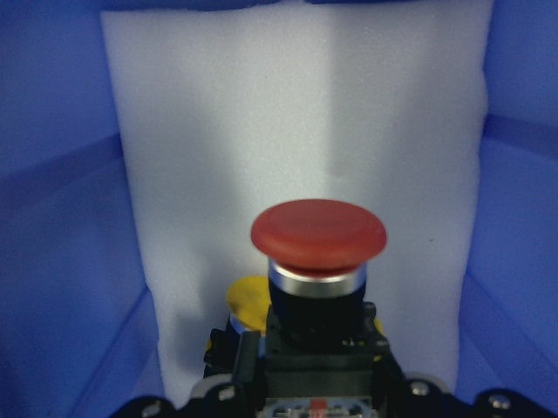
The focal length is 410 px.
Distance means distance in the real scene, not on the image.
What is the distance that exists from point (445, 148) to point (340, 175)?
5.2 centimetres

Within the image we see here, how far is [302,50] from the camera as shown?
0.604 ft

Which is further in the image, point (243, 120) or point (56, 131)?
point (243, 120)

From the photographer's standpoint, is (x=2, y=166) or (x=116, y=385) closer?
(x=2, y=166)

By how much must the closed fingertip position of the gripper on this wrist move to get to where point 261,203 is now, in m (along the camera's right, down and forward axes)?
(-0.021, -0.061, 0.047)

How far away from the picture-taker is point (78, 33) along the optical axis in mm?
163

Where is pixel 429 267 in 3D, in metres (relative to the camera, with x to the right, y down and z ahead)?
(0.080, 0.032, 0.219)

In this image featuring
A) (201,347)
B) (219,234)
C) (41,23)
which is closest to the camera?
(41,23)

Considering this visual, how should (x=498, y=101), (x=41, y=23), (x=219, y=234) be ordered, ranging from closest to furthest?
1. (x=41, y=23)
2. (x=498, y=101)
3. (x=219, y=234)

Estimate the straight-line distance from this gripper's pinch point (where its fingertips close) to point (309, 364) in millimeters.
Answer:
35

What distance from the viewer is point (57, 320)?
0.144 m

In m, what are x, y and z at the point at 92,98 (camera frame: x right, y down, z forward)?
(-0.081, -0.047, 0.174)

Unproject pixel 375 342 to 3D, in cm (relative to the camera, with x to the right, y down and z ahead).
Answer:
(3.0, 4.3, 13.0)

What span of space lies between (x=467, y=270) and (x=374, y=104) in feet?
0.340

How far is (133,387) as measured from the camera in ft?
0.664

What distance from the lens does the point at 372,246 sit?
0.431ft

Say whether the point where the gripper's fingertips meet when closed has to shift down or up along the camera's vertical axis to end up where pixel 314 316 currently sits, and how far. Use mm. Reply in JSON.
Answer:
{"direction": "up", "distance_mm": 23}

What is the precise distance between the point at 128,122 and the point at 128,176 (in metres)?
0.027

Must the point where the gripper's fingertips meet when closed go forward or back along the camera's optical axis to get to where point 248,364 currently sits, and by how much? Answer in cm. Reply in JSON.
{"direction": "back", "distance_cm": 3.7}

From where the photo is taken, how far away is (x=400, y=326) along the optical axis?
0.231 meters

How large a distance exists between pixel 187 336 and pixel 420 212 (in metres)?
0.146

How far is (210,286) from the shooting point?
222mm

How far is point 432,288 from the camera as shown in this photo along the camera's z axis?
223mm

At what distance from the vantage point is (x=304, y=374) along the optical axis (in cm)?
12.1

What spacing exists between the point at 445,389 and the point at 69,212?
0.461ft

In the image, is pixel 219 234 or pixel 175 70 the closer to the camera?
pixel 175 70

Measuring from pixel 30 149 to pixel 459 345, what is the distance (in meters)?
0.233
